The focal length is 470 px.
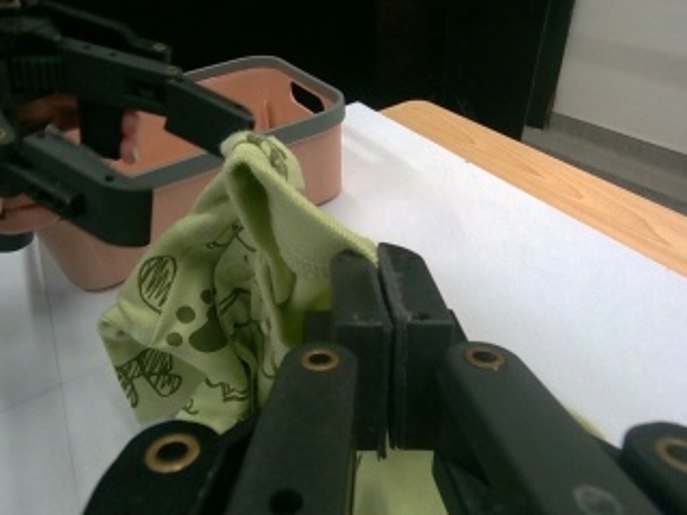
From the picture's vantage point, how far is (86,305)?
0.348 metres

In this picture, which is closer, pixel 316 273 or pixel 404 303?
pixel 404 303

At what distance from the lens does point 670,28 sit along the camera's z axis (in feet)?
4.565

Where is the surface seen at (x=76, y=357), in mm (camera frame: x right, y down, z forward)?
(-182, 68, 310)

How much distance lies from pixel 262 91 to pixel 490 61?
1.035m

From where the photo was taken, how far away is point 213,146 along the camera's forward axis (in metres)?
0.191

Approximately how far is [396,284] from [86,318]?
1.050ft

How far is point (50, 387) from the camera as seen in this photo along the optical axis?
294 mm

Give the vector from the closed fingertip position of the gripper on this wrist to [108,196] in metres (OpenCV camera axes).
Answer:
(-0.073, -0.024, 0.018)

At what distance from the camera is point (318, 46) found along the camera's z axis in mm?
1329

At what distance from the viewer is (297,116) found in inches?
19.45

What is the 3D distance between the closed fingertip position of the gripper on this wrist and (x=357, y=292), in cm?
2.5

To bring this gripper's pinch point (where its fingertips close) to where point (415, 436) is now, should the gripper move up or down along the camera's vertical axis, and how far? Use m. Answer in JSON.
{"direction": "down", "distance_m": 0.025}

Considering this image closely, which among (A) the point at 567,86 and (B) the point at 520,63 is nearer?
(B) the point at 520,63

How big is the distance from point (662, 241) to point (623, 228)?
0.096 ft

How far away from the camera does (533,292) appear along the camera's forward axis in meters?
0.324

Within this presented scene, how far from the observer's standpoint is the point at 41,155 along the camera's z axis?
131 millimetres

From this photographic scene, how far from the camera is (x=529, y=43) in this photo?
1.216 metres

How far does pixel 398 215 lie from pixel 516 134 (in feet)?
3.673

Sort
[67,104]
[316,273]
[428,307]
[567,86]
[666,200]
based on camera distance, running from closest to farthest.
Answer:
[428,307], [316,273], [67,104], [666,200], [567,86]

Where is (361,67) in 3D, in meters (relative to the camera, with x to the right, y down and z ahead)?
(0.056, -0.586, 1.436)

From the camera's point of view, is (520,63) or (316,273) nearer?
(316,273)

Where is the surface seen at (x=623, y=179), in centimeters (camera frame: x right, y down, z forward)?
(92.1, -25.8, 155.5)

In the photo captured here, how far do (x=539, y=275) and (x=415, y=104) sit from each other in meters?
0.370

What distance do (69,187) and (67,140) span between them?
15mm

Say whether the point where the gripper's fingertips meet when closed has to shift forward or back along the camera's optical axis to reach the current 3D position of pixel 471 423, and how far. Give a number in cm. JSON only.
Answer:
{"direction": "back", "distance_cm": 5.2}

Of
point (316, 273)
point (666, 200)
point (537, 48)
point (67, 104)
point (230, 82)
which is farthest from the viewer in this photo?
point (666, 200)
